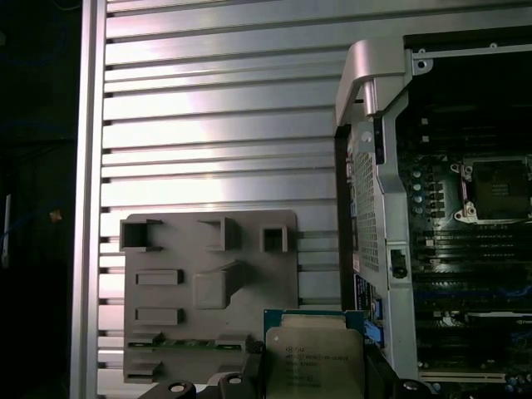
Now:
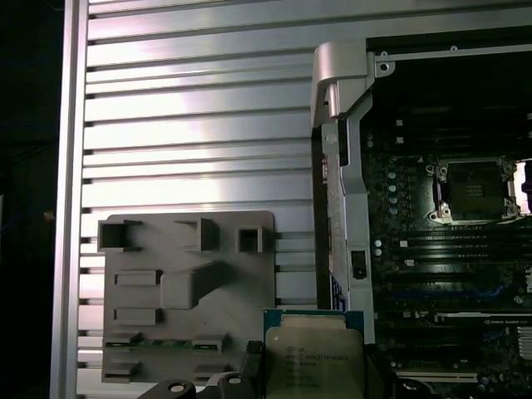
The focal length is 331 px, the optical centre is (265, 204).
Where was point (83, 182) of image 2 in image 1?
[102, 181]
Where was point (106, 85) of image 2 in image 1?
[124, 83]
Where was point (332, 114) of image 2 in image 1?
[368, 112]
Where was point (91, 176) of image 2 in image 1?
[110, 175]
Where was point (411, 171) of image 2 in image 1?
[435, 170]
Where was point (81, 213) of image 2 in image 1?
[100, 212]
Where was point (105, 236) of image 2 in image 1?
[127, 235]
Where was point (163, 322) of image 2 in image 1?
[185, 322]
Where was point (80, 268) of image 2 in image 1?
[99, 267]
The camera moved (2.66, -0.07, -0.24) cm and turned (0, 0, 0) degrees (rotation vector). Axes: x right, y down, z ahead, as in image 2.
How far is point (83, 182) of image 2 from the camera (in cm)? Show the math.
Match in image 1: (102, 181)
Lens distortion: small
With the camera's turn undone = (102, 181) rotated by (0, 0, 0) degrees = (102, 181)
Parallax in x = 102 - 83 = 19 px
Pixels from centre = 102 - 265 = -163 px
Depth = (focal length * move right - pixels from centre * move ahead) / parallax = (331 * 2.66 - (-163) * (-0.24)) / 19 = (880.46 - 39.12) / 19 = 841.34 / 19 = 44.3 cm
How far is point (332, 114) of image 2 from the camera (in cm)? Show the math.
Match in image 1: (368, 112)
Lens distortion: small
With the camera's turn undone = (368, 112) rotated by (0, 0, 0) degrees = (368, 112)
Parallax in x = 368 - 332 = 36 px
Pixels from centre = 368 - 265 = 103 px
Depth = (focal length * move right - pixels from centre * move ahead) / parallax = (331 * 2.66 - 103 * (-0.24)) / 36 = (880.46 - (-24.72)) / 36 = 905.18 / 36 = 25.1 cm
